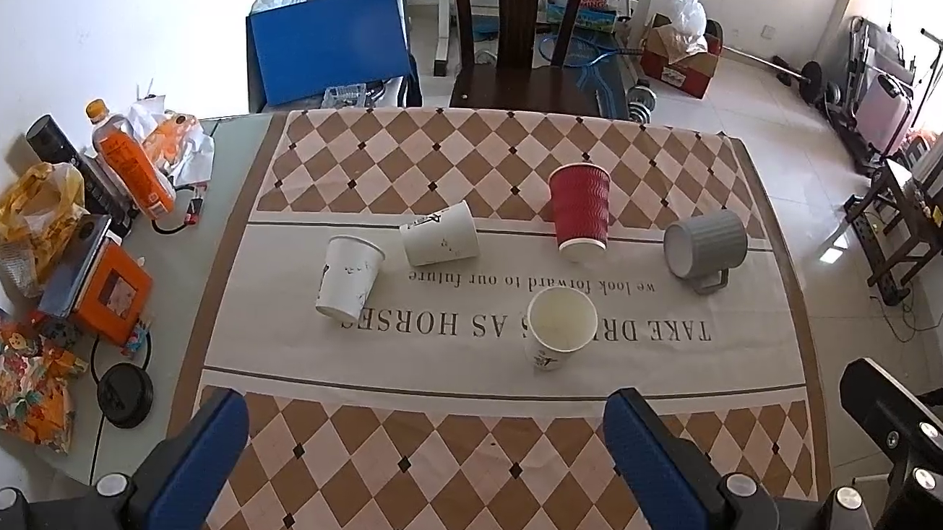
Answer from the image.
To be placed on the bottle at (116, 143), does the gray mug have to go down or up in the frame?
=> up
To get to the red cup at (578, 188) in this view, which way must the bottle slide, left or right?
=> right
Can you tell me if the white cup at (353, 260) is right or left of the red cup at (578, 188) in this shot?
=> left
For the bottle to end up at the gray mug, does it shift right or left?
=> right
